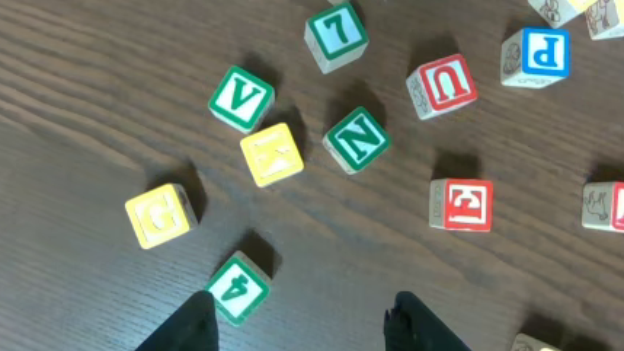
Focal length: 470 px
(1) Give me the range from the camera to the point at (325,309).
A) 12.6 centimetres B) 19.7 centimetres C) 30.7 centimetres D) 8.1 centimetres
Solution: C
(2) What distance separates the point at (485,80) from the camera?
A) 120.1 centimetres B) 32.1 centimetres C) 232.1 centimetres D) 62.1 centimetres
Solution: B
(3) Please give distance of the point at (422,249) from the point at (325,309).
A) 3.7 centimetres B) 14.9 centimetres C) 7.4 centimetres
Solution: C
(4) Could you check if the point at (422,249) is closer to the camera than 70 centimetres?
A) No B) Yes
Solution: B
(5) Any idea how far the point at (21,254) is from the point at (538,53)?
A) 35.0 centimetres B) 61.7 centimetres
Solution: A
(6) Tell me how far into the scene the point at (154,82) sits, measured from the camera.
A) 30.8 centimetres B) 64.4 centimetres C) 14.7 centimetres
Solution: A
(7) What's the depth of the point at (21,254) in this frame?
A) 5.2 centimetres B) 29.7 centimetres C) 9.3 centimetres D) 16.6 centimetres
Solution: B
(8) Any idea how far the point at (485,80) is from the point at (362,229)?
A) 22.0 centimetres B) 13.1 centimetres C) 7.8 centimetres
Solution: B
